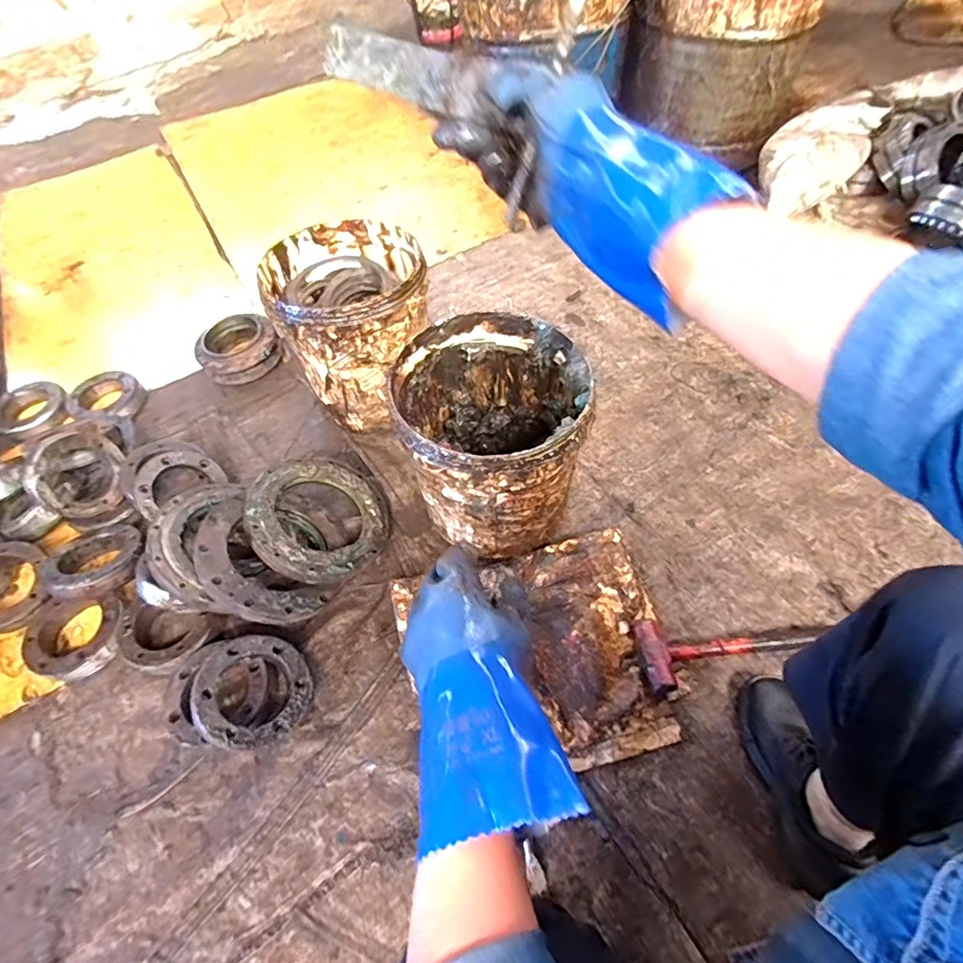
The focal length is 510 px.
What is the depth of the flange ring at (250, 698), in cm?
80.0
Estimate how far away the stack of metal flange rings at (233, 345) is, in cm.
127.1
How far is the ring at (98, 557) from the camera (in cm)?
95.7
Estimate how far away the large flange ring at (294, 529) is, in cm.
93.5
